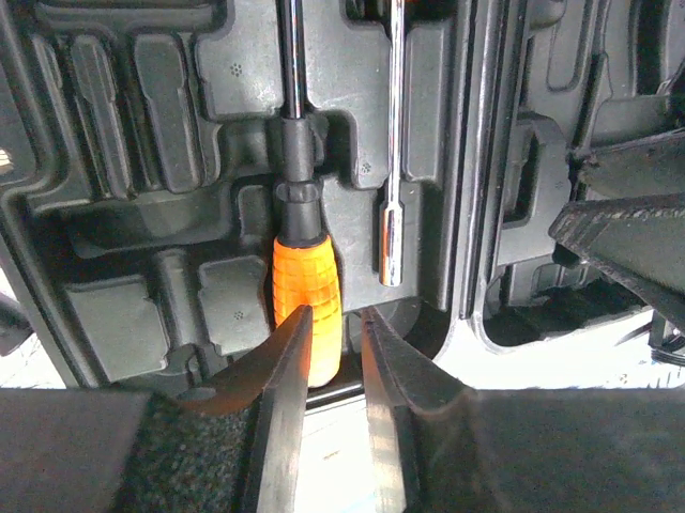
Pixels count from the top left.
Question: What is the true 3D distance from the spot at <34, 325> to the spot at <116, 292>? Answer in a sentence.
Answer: The real-world distance between the spot at <34, 325> and the spot at <116, 292> is approximately 2.2 cm.

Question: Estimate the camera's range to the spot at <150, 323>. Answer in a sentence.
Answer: The estimated depth of the spot at <150, 323> from the camera is 13.5 cm.

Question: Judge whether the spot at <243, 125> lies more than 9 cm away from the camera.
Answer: Yes

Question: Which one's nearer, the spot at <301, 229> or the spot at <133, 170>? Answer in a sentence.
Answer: Of the spot at <301, 229> and the spot at <133, 170>, the one in front from the camera's view is the spot at <133, 170>.

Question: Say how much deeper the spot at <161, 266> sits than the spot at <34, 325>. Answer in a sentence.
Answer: Behind the spot at <34, 325>, at a greater camera distance, sits the spot at <161, 266>, by 2.2 cm.

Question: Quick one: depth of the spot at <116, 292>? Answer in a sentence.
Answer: The camera is separated from the spot at <116, 292> by 12.7 cm.

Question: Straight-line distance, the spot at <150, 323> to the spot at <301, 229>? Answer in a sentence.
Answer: The spot at <150, 323> and the spot at <301, 229> sit about 5.8 cm from each other.

